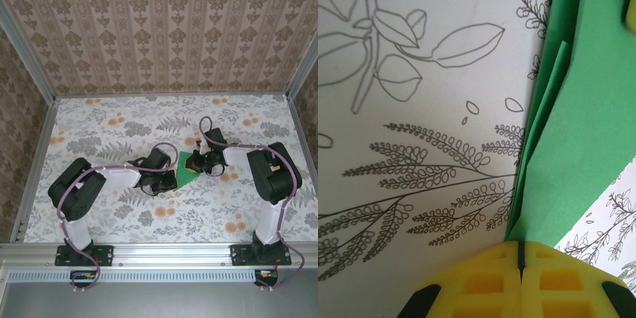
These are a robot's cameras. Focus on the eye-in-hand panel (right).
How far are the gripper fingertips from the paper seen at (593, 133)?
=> 5.3 cm
